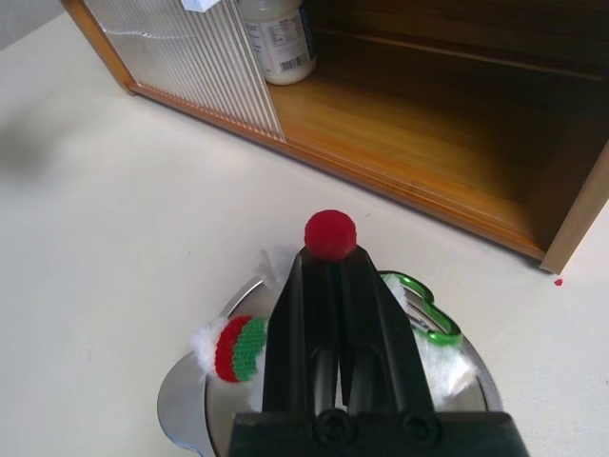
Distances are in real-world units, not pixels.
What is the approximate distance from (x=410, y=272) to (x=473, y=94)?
0.155 metres

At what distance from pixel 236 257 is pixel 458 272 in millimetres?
150

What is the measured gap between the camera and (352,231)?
0.312 feet

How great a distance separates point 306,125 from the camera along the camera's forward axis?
0.309 meters

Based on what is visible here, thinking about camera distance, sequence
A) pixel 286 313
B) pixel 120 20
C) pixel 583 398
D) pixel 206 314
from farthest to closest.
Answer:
pixel 120 20 → pixel 206 314 → pixel 583 398 → pixel 286 313

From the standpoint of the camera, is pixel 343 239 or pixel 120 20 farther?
pixel 120 20

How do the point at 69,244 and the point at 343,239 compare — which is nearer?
the point at 343,239

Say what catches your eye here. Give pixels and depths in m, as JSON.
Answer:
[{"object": "red pompom", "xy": [330, 233], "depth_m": 0.093}]

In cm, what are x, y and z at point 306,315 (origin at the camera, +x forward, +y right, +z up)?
(7.6, 0.2, -1.8)

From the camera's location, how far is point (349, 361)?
0.072 meters

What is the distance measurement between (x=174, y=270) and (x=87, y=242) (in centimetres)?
9.2

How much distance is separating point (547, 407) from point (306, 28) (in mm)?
326

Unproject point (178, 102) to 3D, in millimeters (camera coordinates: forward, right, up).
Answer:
(371, -120, 125)

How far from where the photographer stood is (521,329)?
0.622ft

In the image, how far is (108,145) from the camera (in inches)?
15.23

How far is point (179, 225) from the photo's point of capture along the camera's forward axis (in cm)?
30.9

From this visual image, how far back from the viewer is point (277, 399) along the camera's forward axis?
0.065m

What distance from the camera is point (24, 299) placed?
29.1 cm
